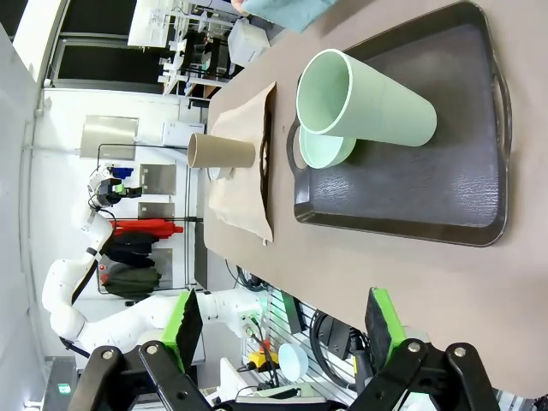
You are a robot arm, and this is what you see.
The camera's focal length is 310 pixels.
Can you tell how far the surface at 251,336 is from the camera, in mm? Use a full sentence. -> The surface at 251,336 appears at a camera distance of 1002 millimetres.
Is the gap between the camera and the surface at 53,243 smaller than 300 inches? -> yes
